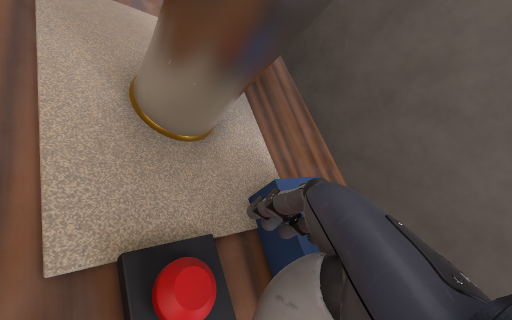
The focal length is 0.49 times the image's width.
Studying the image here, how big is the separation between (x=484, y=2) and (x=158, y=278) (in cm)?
176.8

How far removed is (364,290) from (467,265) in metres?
1.643

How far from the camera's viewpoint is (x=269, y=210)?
0.607ft

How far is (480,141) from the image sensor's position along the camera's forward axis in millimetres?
1246

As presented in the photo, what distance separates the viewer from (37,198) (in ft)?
0.679

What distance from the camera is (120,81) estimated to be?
30.8 centimetres

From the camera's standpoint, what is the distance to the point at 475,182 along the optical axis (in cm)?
125.9

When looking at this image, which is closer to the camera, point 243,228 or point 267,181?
point 243,228

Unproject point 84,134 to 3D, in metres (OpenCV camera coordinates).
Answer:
(-0.165, -0.025, 0.250)

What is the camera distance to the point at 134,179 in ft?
0.844

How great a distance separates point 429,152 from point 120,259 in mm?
1588

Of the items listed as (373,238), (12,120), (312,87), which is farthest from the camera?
(312,87)

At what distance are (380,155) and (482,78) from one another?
595 mm

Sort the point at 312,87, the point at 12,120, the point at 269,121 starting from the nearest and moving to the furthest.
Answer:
the point at 12,120 < the point at 269,121 < the point at 312,87

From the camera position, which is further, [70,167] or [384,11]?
[384,11]

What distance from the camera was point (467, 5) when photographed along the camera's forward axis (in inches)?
50.55

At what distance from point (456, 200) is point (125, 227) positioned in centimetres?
157.0

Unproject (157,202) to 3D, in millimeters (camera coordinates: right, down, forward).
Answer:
(-98, 42, 260)

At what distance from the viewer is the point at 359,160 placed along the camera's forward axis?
168.7 centimetres

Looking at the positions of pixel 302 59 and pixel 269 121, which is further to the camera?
pixel 302 59

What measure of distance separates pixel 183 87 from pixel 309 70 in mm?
1890

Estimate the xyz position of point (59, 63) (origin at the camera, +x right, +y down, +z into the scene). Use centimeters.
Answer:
(-20.6, -10.1, 27.2)

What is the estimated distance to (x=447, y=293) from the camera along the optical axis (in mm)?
69
